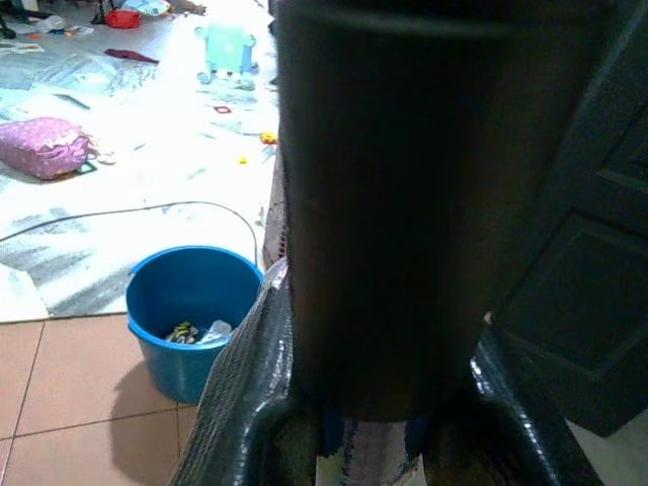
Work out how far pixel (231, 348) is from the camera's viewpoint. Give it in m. 0.066
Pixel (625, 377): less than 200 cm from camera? Yep
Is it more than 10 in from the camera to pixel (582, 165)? Yep
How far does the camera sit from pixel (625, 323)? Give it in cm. 84.9
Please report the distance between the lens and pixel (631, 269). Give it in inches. 31.5
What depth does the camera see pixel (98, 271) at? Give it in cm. 110.3
